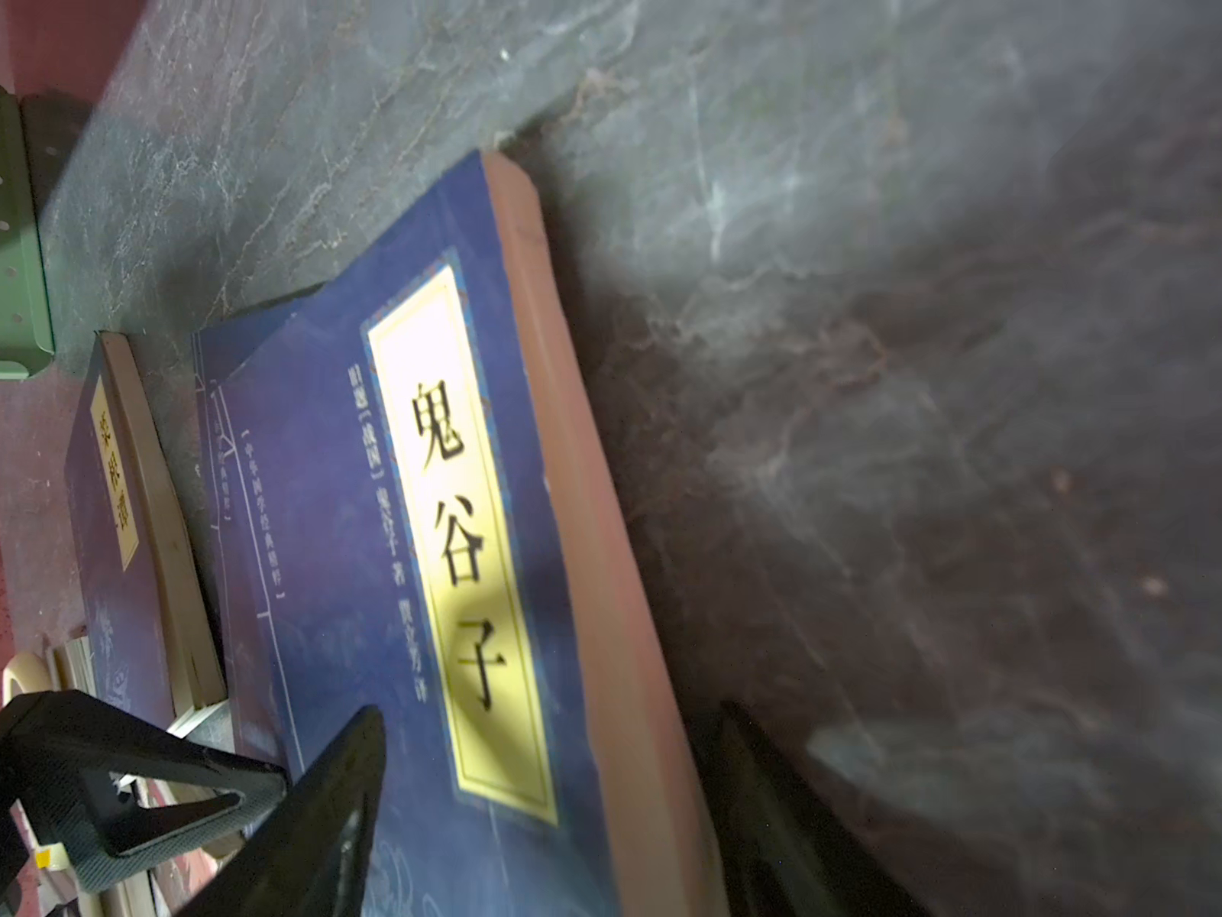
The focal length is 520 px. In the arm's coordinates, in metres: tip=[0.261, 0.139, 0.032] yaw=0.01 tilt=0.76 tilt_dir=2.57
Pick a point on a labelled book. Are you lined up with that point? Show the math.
Labelled book: pixel (429, 581)
Spot straight below the gripper: (534, 740)
Gap right in the image ≈ -0.023 m
Gap up in the image ≈ 0.024 m
Image right, in the arm's axes = (cos(yaw), sin(yaw)) = (cos(0.01), sin(0.01)) = (1.000, 0.010)
Image up, in the arm's axes = (-sin(yaw), cos(yaw)) = (-0.010, 1.000)
Move = gap right · image right + gap up · image up = -0.023 · (1.000, 0.010) + 0.024 · (-0.010, 1.000) = (-0.023, 0.024) m
Goal = tip + move = (0.261, 0.139) + (-0.023, 0.024) = (0.238, 0.163) m
Length of the move = √((-0.023)² + 0.024²) = 0.033 m
Lined up (within 0.02 m)? 0.033 ≥ 0.02, so no
